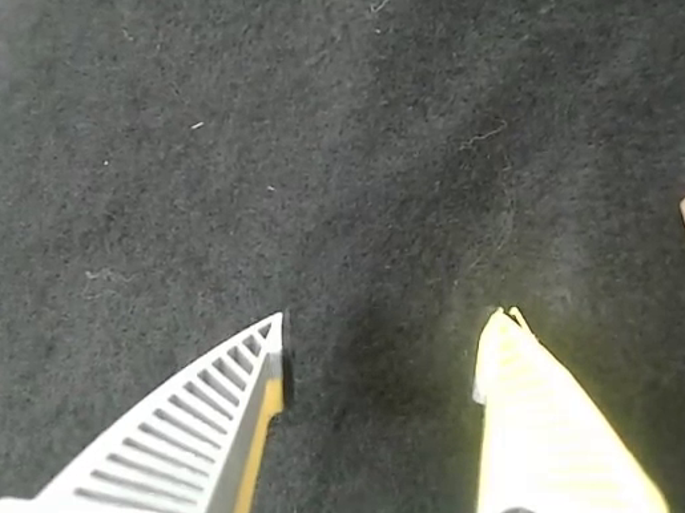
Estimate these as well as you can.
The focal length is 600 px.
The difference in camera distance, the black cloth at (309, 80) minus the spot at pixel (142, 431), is 6 cm.
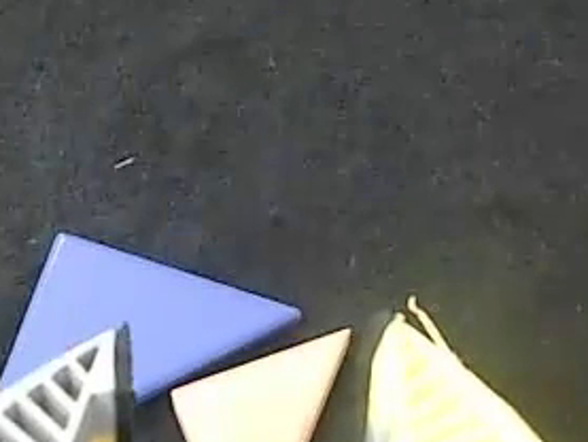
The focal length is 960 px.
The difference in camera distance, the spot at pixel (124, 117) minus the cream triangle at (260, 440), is 3 cm.
